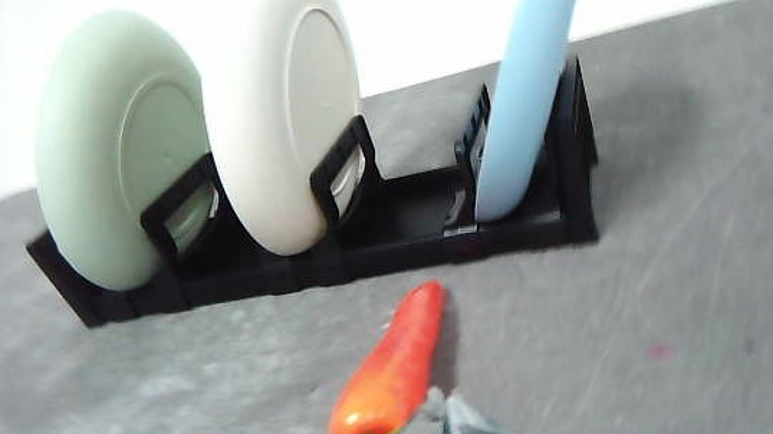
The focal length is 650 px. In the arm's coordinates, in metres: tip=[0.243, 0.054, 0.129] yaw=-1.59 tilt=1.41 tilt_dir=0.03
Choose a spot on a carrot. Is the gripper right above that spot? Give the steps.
Carrot: at (390, 370)
Where the gripper would land: below the picture
Gap right in the picture ≈ -0.054 m
Gap up in the picture ≈ 0.137 m
Picture right, in the arm's axes = (cos(yaw), sin(yaw)) = (cos(-1.59), sin(-1.59)) = (-0.019, -1.000)
Picture up, in the arm's axes = (-sin(yaw), cos(yaw)) = (1.000, -0.019)
Move = gap right × picture right + gap up × picture up = -0.054 × (-0.019, -1.000) + 0.137 × (1.000, -0.019) = (0.138, 0.051) m
Goal = tip + move = (0.243, 0.054) + (0.138, 0.051) = (0.381, 0.105) m
Distance to move = √(0.138² + 0.051²) = 0.147 m
Lined up (within 0.02 m)? 0.147 ≥ 0.02, so no
